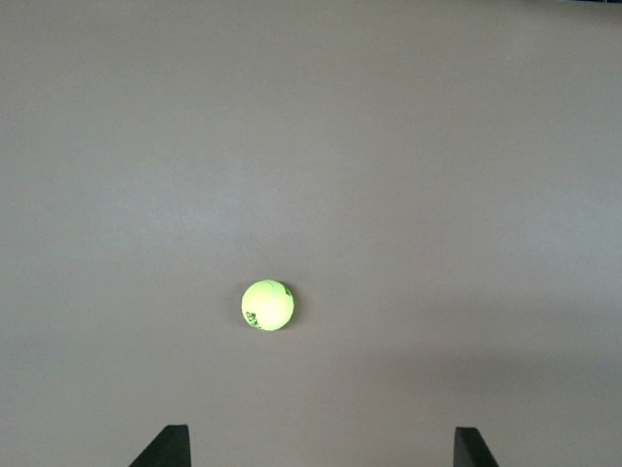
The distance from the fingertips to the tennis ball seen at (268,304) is 0.43 m.
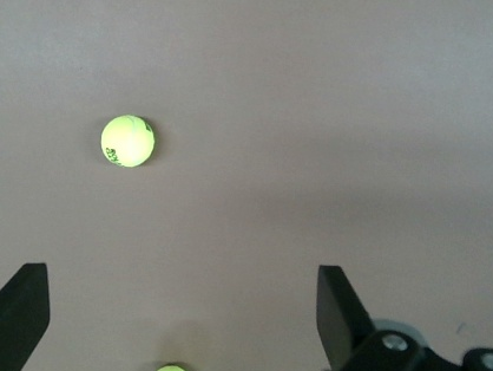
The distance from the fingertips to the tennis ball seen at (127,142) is 0.42 m.
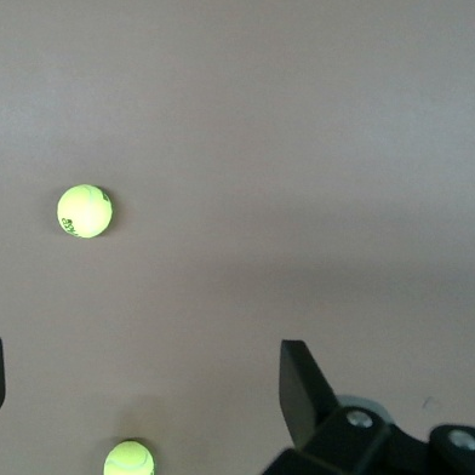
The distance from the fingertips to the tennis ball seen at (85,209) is 0.43 m.
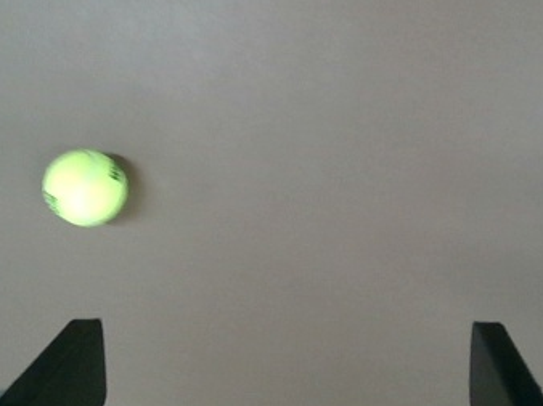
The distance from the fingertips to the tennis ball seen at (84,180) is 0.43 m.
